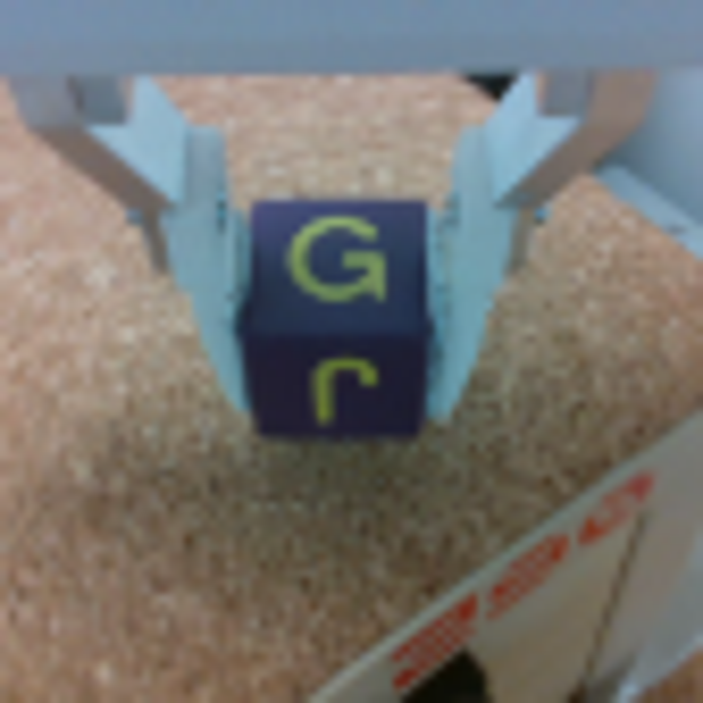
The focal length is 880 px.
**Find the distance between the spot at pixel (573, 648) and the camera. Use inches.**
12.5 inches

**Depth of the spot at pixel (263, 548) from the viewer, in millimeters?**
195 millimeters

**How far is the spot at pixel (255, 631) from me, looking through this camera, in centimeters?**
18.5 centimeters

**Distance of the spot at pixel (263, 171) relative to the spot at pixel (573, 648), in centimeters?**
19.9 centimeters

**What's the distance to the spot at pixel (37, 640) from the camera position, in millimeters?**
188 millimeters

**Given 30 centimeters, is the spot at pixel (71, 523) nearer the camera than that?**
yes

